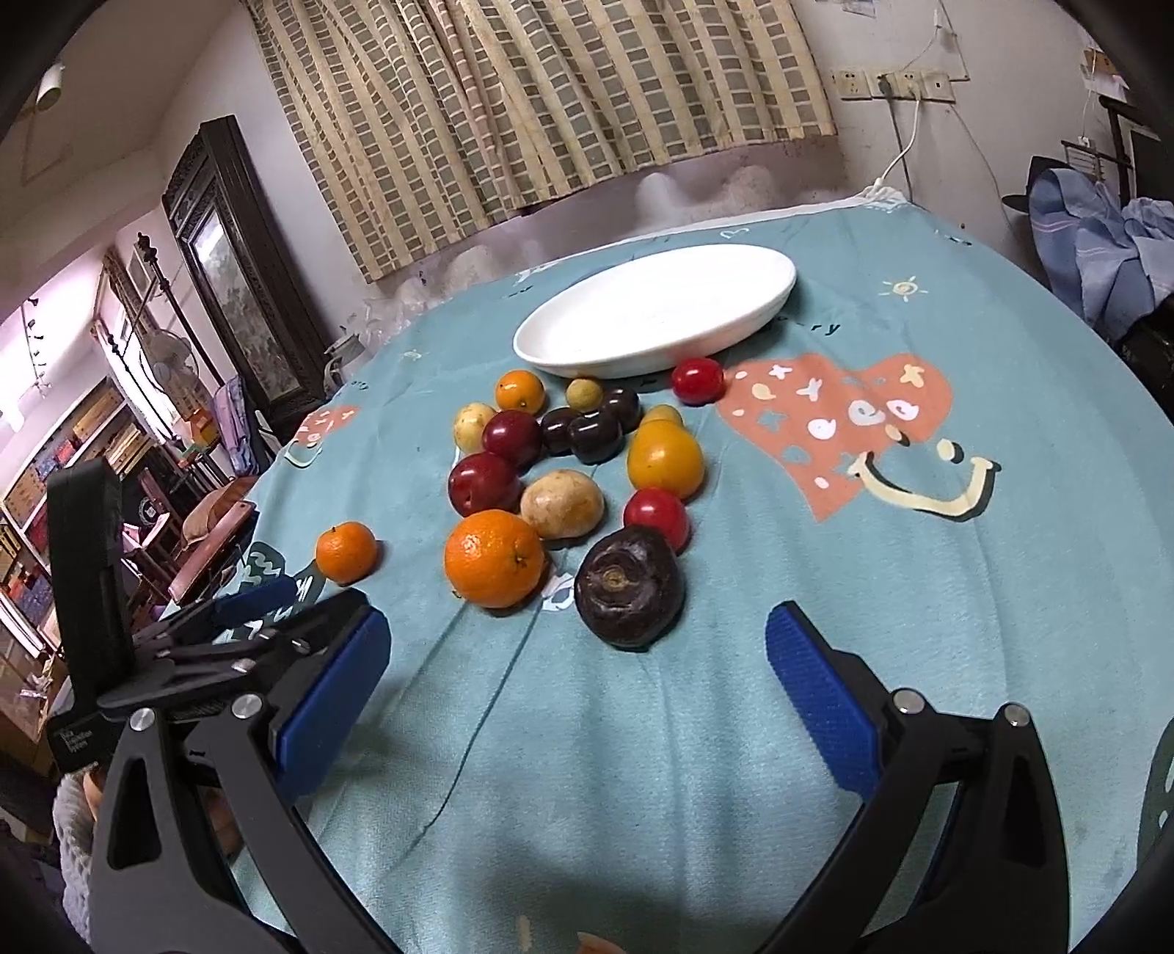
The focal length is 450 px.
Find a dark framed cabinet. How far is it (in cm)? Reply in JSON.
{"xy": [235, 271], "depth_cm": 122.7}
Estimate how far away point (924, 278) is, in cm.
26.7
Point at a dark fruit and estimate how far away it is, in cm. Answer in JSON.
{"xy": [628, 587], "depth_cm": 16.6}
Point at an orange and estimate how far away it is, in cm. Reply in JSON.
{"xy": [493, 557], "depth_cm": 19.1}
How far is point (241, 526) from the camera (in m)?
0.396
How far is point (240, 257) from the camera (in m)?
1.180
